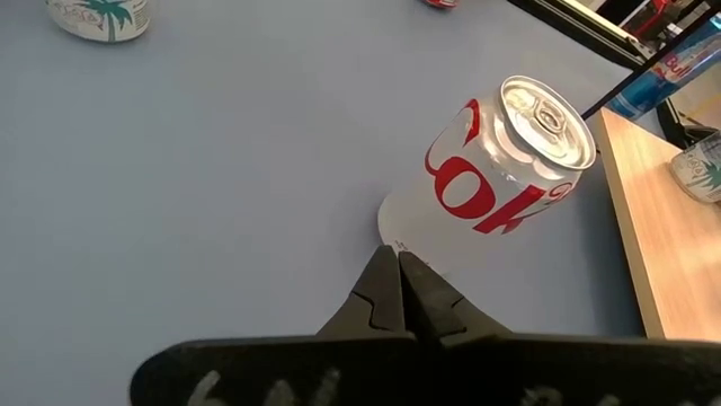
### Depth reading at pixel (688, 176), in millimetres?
The distance from the camera to pixel (688, 176) comes out to 352mm.

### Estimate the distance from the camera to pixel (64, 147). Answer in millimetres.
The distance from the camera to pixel (64, 147) is 197mm.

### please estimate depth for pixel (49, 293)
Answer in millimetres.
Judging by eye, pixel (49, 293) is 162mm from the camera.

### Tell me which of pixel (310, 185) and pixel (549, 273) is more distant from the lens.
Of the two, pixel (310, 185) and pixel (549, 273), the farther is pixel (549, 273).

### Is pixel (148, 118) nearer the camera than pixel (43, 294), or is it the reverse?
Between pixel (43, 294) and pixel (148, 118), the nearer to the camera turns out to be pixel (43, 294).

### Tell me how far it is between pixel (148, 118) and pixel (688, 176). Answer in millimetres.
The distance separating pixel (148, 118) and pixel (688, 176) is roughly 468mm.

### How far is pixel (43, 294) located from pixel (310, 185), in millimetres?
The estimated distance from pixel (310, 185) to pixel (43, 294) is 146mm.

